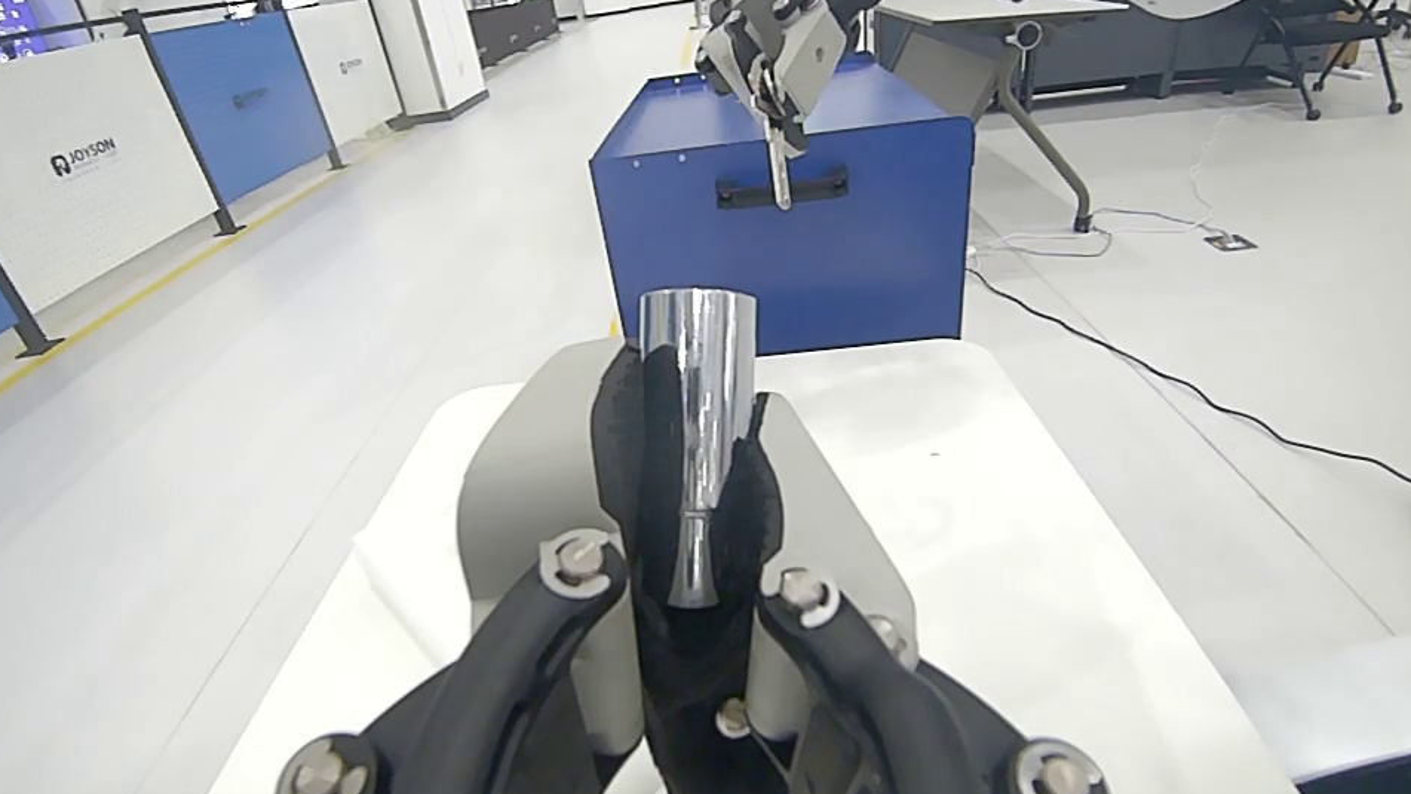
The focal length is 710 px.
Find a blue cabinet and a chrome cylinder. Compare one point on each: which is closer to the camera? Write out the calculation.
Blue cabinet: pixel (831, 270), depth ~ 80.4 cm
Chrome cylinder: pixel (695, 388), depth ~ 11.5 cm
Comparison: 11.5 < 80.4
Answer: chrome cylinder
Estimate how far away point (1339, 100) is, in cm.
353.0
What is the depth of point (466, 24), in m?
5.58
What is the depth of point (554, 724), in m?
0.08
